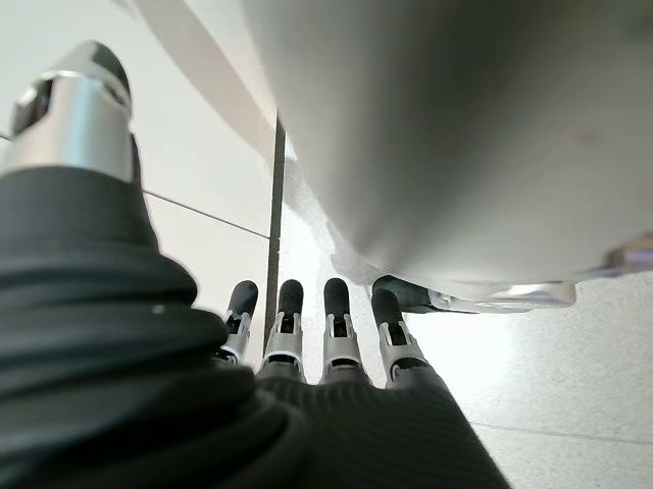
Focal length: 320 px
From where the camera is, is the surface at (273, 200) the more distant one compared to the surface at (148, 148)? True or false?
True
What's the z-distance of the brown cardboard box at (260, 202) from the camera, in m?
I can't spot any brown cardboard box.
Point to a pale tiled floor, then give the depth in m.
(203, 152), 0.422 meters
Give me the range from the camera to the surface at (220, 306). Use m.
About 0.435 meters
